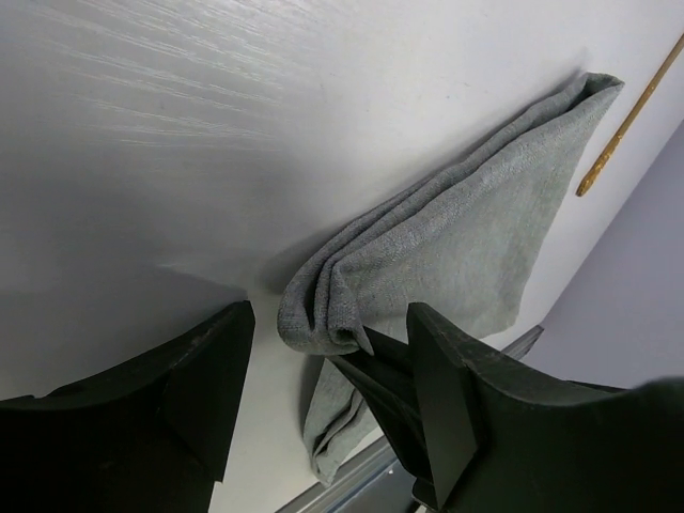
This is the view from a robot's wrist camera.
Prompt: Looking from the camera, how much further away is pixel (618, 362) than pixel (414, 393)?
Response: 0.607 m.

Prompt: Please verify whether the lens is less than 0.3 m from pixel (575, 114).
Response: Yes.

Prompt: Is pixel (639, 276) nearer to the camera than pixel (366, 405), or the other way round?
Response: Pixel (366, 405).

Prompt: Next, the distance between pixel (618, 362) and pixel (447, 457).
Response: 0.830 m.

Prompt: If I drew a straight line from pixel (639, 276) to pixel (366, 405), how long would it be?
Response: 0.670 m.

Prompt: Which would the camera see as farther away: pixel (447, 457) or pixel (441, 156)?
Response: Pixel (441, 156).

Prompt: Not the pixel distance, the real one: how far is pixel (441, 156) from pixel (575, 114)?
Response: 0.087 m.

